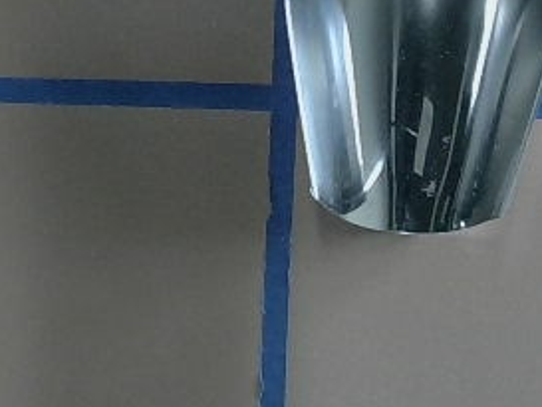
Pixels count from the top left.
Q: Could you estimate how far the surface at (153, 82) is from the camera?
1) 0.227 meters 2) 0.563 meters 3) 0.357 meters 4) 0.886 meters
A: 3) 0.357 meters
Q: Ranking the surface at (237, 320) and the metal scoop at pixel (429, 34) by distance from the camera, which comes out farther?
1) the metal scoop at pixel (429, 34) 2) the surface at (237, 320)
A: 2) the surface at (237, 320)
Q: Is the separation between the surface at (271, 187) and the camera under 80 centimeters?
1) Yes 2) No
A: 1) Yes
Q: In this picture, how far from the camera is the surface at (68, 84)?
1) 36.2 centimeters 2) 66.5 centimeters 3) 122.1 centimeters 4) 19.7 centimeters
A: 1) 36.2 centimeters
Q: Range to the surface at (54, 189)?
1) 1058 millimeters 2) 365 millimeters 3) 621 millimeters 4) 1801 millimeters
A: 2) 365 millimeters
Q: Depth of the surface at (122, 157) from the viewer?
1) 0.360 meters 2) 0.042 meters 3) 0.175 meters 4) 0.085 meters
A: 1) 0.360 meters
